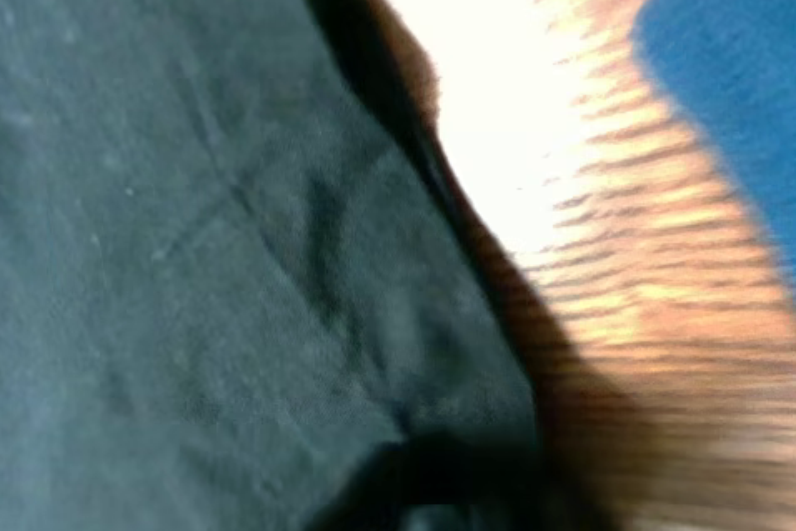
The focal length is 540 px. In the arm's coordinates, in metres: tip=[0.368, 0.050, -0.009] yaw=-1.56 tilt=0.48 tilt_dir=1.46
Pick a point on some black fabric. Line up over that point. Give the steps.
Black fabric: pixel (237, 395)
Where the gripper would land: (466, 467)
Gap right in the picture ≈ -0.049 m
Gap up in the picture ≈ 0.004 m
Picture right, in the arm's axes = (cos(yaw), sin(yaw)) = (cos(-1.56), sin(-1.56)) = (0.011, -1.000)
Picture up, in the arm's axes = (-sin(yaw), cos(yaw)) = (1.000, 0.011)
Move = gap right * picture right + gap up * picture up = -0.049 * (0.011, -1.000) + 0.004 * (1.000, 0.011) = (0.003, 0.049) m
Target = tip + move = (0.368, 0.050) + (0.003, 0.049) = (0.371, 0.099) m
Length of the move = sqrt(0.003^2 + 0.049^2) = 0.049 m
Lined up to begin with (within 0.02 m)? 0.049 >= 0.02, so no
